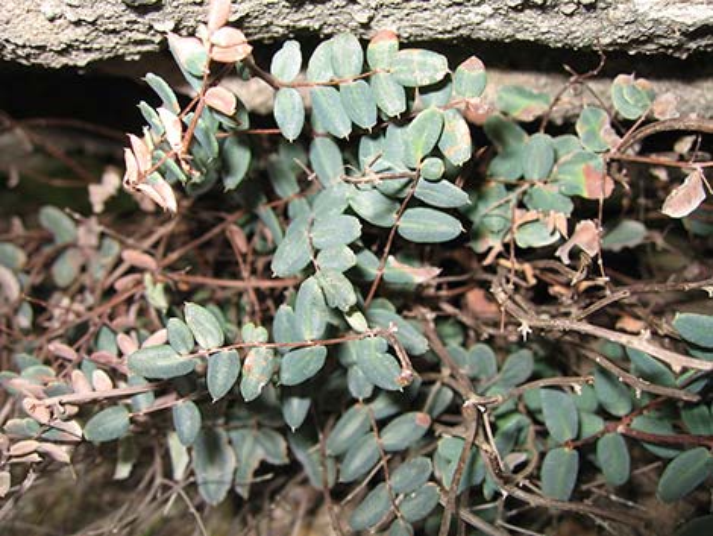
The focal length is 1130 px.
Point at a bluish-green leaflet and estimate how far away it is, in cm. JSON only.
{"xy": [428, 225], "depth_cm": 26.6}
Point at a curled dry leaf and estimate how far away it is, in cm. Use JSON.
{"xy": [686, 196], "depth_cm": 25.8}
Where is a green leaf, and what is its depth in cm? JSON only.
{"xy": [213, 465], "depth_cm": 29.0}
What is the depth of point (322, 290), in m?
0.256
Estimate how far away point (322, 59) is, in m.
0.259
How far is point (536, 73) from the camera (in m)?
0.293
